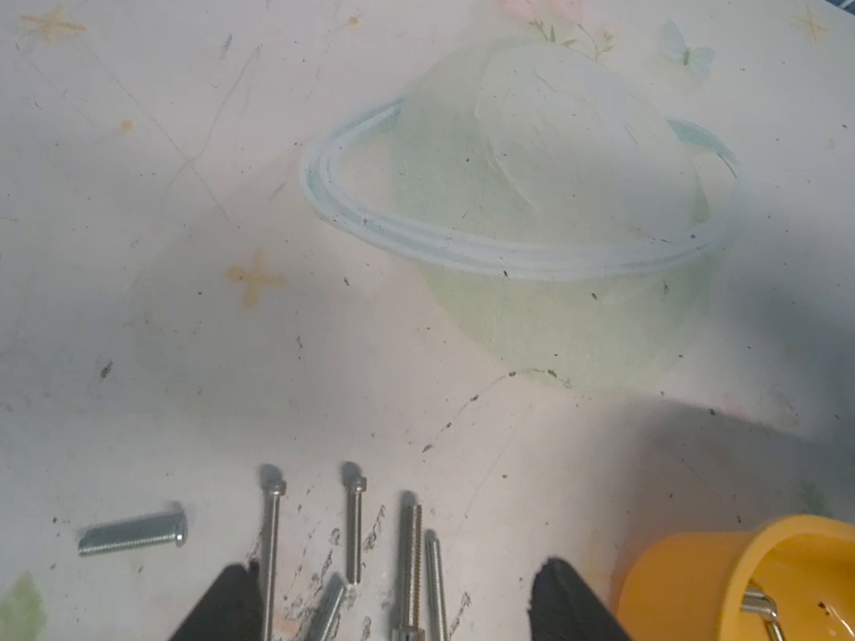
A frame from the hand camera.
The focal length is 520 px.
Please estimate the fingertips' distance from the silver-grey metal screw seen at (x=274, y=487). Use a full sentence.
Distance from the claw tips to the silver-grey metal screw seen at (x=274, y=487) is estimated at 10.8 cm.

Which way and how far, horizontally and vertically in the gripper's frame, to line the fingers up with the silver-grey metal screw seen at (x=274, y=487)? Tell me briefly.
Move the gripper 4.4 cm left and 6.4 cm down.

